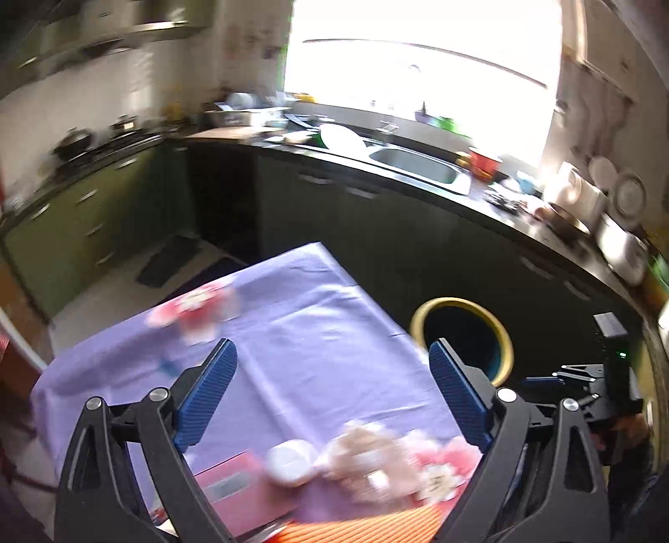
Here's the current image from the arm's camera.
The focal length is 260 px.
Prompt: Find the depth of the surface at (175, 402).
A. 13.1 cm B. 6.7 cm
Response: B. 6.7 cm

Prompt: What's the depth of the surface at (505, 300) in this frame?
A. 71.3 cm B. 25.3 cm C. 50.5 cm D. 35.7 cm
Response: A. 71.3 cm

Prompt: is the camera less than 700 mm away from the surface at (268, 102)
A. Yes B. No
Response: B. No

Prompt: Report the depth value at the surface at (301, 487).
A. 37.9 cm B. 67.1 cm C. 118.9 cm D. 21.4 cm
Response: D. 21.4 cm

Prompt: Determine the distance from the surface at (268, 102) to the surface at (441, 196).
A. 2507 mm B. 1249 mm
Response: B. 1249 mm

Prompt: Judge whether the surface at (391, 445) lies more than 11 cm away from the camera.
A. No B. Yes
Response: B. Yes

